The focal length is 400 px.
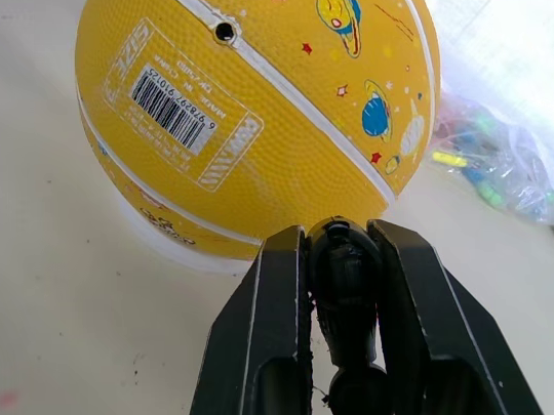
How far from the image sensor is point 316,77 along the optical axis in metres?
0.124

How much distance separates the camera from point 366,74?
0.430ft

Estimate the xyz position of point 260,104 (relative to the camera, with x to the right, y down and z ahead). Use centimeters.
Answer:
(-0.5, -3.2, 12.4)

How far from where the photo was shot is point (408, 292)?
0.067m

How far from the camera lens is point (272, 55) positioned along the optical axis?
12.0cm

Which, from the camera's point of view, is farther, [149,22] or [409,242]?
[149,22]

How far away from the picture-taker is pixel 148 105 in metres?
0.132

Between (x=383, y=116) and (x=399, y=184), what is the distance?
3.8 cm

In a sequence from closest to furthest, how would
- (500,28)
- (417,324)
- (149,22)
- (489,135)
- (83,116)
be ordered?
(417,324) → (149,22) → (83,116) → (489,135) → (500,28)

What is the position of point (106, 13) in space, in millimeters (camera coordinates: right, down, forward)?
(-57, -65, 136)

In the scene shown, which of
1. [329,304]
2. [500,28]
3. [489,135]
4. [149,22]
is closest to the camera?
[329,304]

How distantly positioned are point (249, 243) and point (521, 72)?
691 millimetres

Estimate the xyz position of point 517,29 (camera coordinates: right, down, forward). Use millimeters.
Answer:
(395, -293, 636)

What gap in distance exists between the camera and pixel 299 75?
12.3 centimetres

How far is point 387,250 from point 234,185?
0.227 feet

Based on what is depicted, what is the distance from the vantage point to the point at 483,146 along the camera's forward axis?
0.492 m

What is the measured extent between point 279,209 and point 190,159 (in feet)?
0.115

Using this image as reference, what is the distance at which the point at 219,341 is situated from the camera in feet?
0.209

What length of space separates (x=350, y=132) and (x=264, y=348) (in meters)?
0.091

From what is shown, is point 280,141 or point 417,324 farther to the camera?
point 280,141

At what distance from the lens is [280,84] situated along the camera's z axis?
12.3 centimetres

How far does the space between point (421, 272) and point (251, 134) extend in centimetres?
7.5

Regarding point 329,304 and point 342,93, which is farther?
point 342,93
